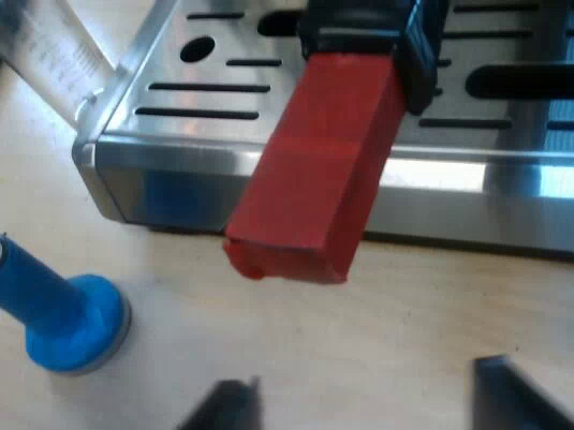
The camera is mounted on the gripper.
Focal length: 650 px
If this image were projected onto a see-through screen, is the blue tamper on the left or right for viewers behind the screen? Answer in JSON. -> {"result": "right"}
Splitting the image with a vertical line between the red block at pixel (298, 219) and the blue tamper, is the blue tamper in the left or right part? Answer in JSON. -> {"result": "left"}
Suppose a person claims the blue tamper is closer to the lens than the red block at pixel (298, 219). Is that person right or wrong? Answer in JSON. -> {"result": "wrong"}
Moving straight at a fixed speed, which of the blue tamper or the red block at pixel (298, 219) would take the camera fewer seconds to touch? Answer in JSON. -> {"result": "the red block"}
